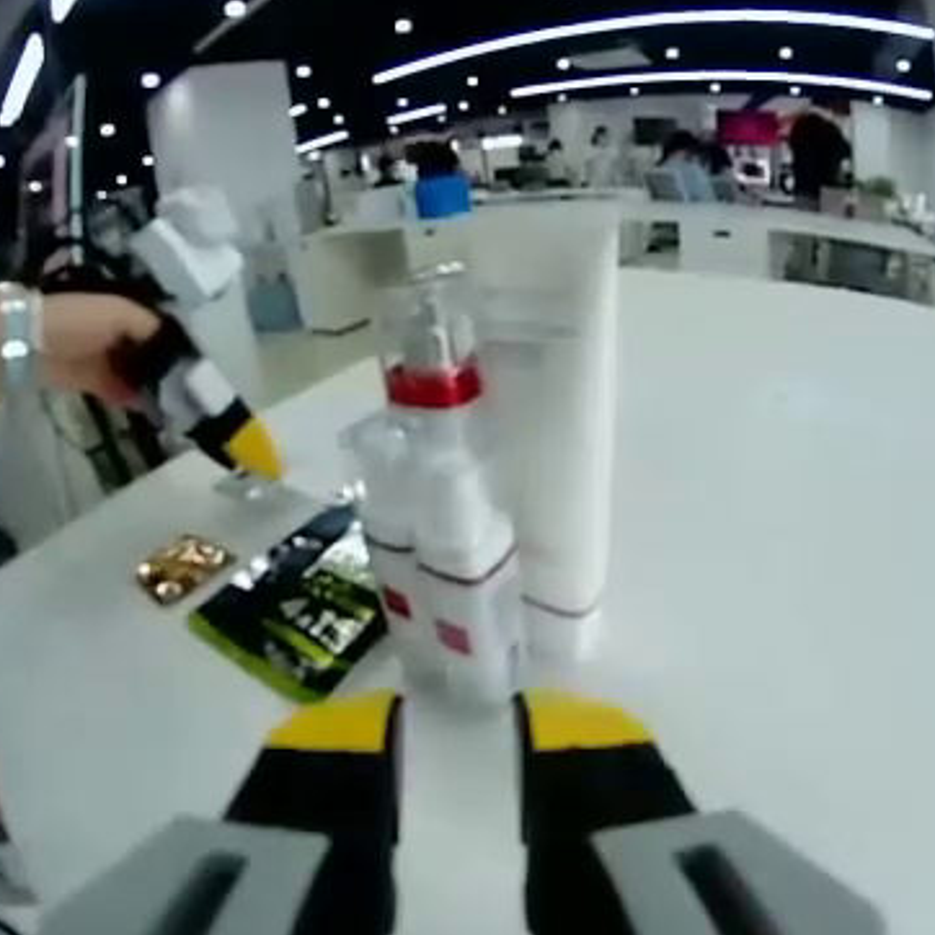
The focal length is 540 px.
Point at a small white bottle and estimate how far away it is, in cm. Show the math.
Pixel: (466, 535)
Edge pixels: (422, 584), (517, 570)
Size in the image = sqrt((517 - 422)^2 + (584 - 570)^2) = 96 px
Physical size ≈ 3.3 cm
Depth = focal length * physical size / size in the image = 540 * 3.3 / 96 = 18.6 cm
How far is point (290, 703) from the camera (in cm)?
23.2
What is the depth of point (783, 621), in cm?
23.4
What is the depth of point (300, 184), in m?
3.662
